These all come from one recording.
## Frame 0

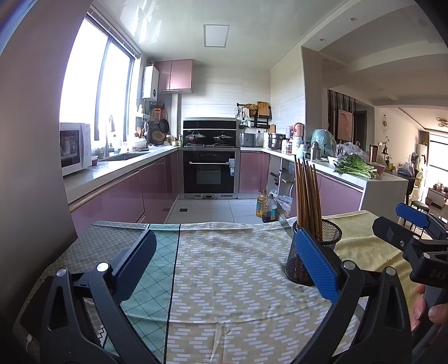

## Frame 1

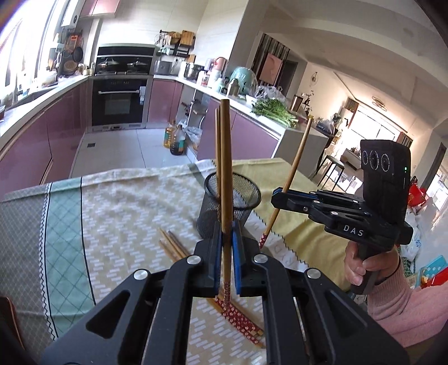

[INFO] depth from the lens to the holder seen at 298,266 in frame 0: 0.25 meters
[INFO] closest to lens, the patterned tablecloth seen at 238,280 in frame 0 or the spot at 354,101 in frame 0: The patterned tablecloth seen at 238,280 in frame 0
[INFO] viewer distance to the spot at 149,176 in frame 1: 0.36 meters
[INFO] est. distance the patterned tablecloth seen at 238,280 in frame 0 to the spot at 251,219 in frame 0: 1.85 meters
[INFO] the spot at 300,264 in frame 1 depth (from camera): 0.28 meters
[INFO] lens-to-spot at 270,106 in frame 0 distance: 2.90 meters
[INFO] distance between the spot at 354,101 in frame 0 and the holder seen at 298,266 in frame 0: 4.69 meters
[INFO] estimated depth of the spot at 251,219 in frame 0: 2.07 meters
